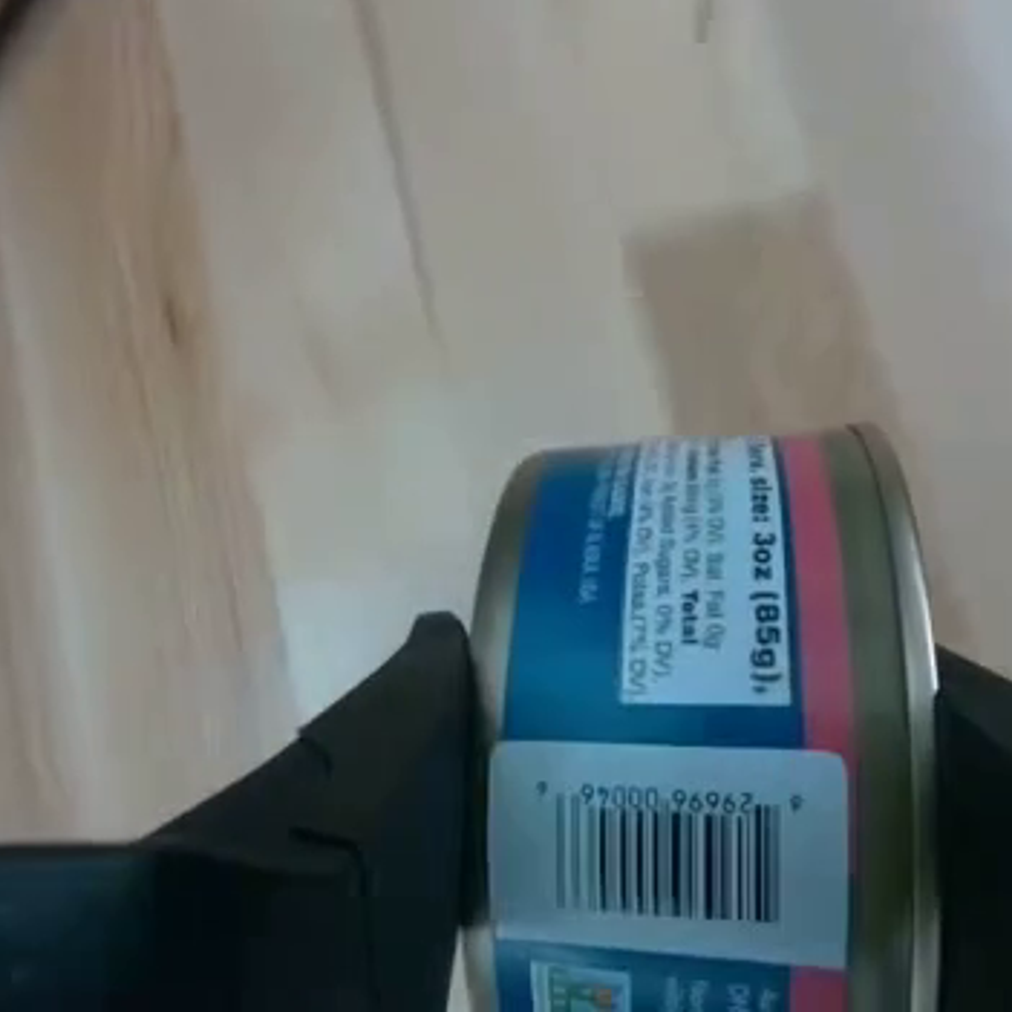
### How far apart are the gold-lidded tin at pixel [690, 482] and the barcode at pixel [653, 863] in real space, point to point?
around 0.038 metres

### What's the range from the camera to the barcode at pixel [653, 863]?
around 0.082 metres

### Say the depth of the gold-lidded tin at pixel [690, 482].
around 0.099 metres

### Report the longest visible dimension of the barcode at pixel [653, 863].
around 0.020 metres

